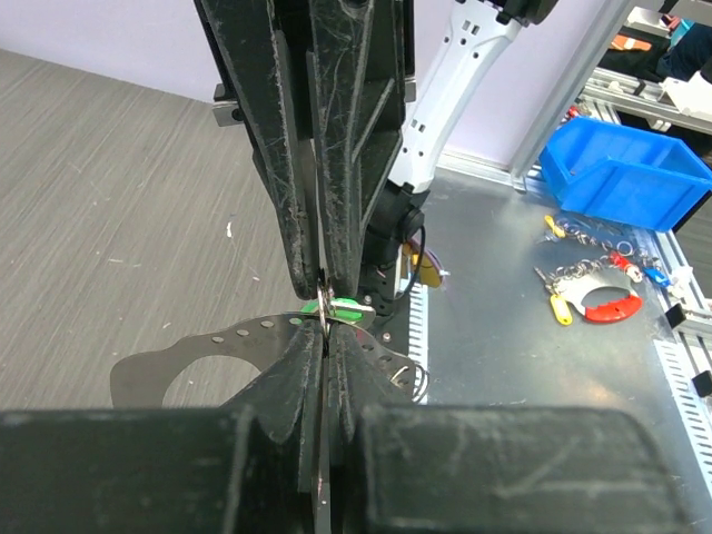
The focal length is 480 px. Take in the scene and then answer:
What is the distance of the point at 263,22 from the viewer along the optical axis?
0.127m

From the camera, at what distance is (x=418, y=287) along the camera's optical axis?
65.8cm

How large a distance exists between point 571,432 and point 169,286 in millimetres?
581

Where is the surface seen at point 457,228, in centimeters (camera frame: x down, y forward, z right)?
(-6.0, 76.3, 15.8)

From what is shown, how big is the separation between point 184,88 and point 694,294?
90.8cm

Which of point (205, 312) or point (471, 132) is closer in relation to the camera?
point (205, 312)

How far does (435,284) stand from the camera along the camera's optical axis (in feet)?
2.196

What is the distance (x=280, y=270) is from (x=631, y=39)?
1.165 meters

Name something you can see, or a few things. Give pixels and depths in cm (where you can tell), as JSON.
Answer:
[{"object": "keyring", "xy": [324, 310]}, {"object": "blue bin", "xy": [626, 167], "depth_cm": 77.6}]

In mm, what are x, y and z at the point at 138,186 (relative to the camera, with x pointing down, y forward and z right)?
(-113, 658, -306)

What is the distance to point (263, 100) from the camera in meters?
0.130

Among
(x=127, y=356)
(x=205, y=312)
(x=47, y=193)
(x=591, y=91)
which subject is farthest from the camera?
(x=591, y=91)

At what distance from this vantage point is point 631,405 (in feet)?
2.016

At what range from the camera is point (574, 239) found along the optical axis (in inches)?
31.77

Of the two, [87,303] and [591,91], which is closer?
[87,303]

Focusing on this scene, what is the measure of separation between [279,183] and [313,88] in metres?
0.027

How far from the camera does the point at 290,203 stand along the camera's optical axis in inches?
5.20

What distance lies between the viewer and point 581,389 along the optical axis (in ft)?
2.009
